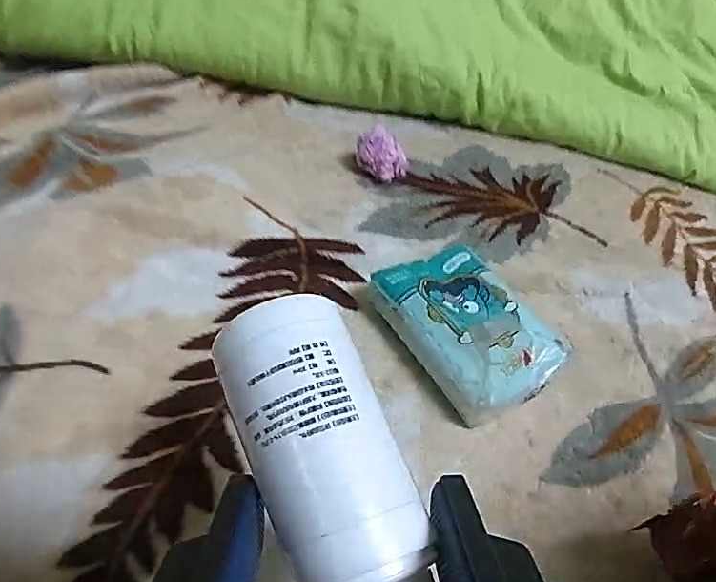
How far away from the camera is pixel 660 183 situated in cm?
42.1

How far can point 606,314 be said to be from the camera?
0.28 meters

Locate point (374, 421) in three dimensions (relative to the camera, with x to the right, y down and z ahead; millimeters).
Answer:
(3, 25, 110)

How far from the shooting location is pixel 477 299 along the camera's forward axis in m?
0.24

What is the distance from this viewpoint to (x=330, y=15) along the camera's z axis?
39.0 cm

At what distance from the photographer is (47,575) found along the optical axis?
136 mm

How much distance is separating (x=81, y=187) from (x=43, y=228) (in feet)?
0.15

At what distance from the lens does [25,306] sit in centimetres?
20.7

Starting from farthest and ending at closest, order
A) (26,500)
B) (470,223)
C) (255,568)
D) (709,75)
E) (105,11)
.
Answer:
(709,75), (105,11), (470,223), (26,500), (255,568)

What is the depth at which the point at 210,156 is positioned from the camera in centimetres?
32.3

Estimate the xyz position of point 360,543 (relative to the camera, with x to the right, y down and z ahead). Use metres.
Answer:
(0.001, 0.044, 0.097)

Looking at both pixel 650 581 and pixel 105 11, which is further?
pixel 105 11

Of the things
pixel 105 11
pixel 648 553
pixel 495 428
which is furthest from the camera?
pixel 105 11

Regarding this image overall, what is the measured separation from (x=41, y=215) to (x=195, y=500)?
16.3 centimetres

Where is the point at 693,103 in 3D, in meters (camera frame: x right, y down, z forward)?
(0.301, -0.175, 0.449)

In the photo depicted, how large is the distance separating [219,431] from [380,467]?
0.10m

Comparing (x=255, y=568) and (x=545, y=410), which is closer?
(x=255, y=568)

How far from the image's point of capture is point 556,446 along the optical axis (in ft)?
0.70

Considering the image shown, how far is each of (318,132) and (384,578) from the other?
1.056 ft

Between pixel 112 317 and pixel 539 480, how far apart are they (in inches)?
6.82

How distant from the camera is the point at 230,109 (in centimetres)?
37.5

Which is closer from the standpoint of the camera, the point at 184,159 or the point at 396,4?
the point at 184,159

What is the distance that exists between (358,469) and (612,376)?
0.19 metres
